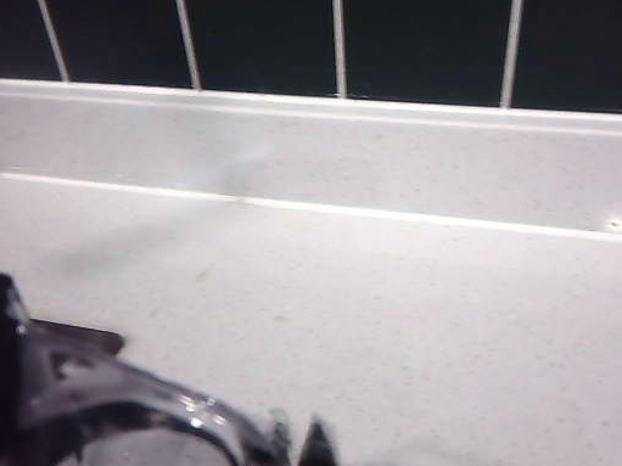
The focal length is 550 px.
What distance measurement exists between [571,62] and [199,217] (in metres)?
0.193

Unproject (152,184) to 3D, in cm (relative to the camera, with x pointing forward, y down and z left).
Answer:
(31.8, -2.7, 8.8)

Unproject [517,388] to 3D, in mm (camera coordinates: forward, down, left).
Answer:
(187, 53, -71)

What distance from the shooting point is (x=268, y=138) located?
0.918 feet

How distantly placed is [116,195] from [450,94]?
0.192 metres

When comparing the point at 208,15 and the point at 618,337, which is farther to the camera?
the point at 208,15

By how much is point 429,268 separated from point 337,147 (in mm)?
74

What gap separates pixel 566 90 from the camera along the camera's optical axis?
236mm

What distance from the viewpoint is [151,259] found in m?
0.266

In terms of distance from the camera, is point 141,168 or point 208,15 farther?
point 141,168

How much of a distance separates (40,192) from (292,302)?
0.180 metres

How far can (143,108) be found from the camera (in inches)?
11.50

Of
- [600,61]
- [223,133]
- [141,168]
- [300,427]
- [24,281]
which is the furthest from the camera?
[141,168]

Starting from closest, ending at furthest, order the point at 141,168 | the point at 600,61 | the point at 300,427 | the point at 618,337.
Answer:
1. the point at 300,427
2. the point at 618,337
3. the point at 600,61
4. the point at 141,168

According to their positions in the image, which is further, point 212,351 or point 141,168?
point 141,168

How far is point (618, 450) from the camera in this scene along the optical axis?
0.164 m

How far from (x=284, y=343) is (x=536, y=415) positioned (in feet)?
0.302

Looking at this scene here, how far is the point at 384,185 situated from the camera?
0.274 m

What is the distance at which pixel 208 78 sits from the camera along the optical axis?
285 mm

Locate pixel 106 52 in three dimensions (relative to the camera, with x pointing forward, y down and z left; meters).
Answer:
(0.295, -0.094, 0.106)

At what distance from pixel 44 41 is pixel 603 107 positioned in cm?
28.1

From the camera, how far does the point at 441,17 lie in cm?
23.6

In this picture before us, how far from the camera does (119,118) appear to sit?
300 millimetres
